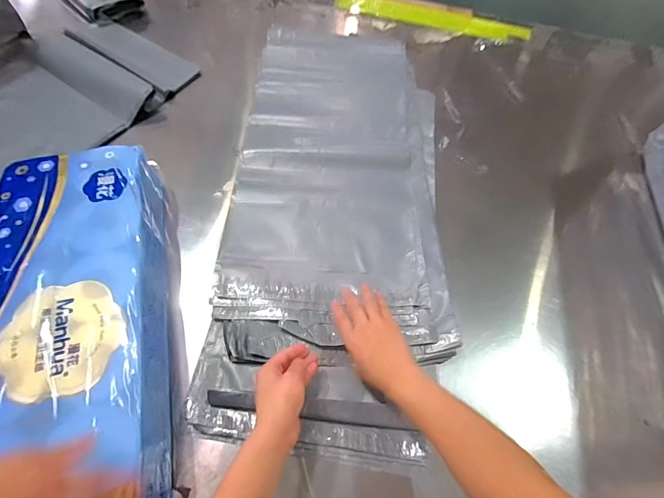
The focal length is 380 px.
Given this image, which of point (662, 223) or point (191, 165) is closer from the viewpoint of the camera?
point (662, 223)

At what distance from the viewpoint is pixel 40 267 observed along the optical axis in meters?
0.505

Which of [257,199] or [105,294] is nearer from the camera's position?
[105,294]

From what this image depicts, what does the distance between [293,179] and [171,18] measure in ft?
2.081

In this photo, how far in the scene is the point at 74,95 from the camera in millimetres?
808

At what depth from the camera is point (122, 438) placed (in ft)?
1.309

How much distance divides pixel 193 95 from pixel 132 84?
122 millimetres

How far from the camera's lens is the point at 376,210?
0.696 meters

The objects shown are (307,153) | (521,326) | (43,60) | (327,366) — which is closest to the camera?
(327,366)

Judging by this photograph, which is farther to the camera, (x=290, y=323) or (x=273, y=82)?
(x=273, y=82)

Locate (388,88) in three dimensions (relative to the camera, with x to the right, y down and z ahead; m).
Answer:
(0.126, -0.356, 0.841)

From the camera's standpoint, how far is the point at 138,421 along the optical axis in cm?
42.2

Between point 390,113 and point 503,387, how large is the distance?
577 mm

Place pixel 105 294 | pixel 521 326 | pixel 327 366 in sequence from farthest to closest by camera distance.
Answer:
pixel 521 326
pixel 327 366
pixel 105 294

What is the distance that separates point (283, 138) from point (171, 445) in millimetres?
578

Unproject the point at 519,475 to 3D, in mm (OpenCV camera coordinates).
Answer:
(156, 189, 316)

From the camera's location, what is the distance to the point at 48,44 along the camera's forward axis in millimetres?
849

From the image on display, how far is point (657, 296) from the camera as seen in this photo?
705 millimetres

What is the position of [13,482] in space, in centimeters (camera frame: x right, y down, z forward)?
(-26.5, 19.5, 31.6)

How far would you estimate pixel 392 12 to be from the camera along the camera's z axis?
1015mm

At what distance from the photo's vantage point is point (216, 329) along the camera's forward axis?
1.889 ft

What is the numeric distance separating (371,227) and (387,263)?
0.077 meters

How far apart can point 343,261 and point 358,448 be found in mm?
282
